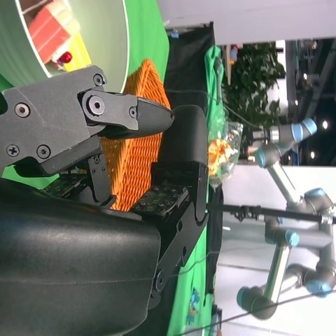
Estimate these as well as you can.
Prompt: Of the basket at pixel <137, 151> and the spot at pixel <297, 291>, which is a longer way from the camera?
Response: The spot at pixel <297, 291>

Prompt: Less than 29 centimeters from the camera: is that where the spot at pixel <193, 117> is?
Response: Yes

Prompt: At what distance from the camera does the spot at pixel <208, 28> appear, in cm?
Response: 118.2 centimeters

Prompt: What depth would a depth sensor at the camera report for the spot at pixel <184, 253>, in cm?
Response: 13.6 centimeters

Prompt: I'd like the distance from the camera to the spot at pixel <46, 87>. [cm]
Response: 9.3 centimeters

